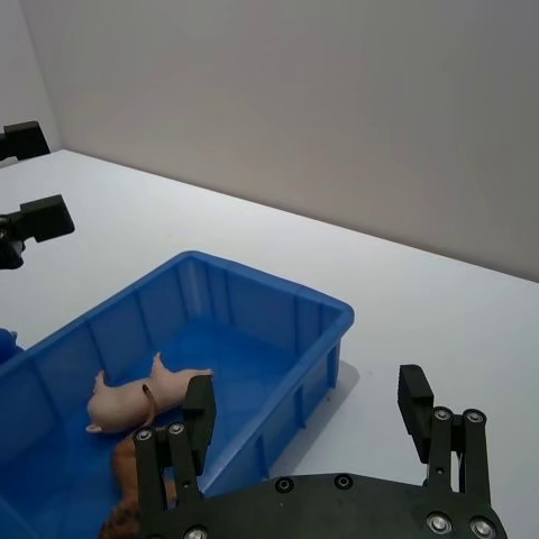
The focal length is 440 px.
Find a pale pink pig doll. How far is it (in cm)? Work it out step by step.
Pixel: (117, 409)
Opposite edges: (88, 408), (210, 370)
Apparent span = √((210 − 88)² + (408 − 370)²) = 128 px
True span ≈ 9.2 cm
Depth = focal length × true span / apparent span = 440 × 9.2 / 128 = 31.6 cm
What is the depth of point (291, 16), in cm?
49.5
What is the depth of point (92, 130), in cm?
79.9
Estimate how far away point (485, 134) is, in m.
0.444
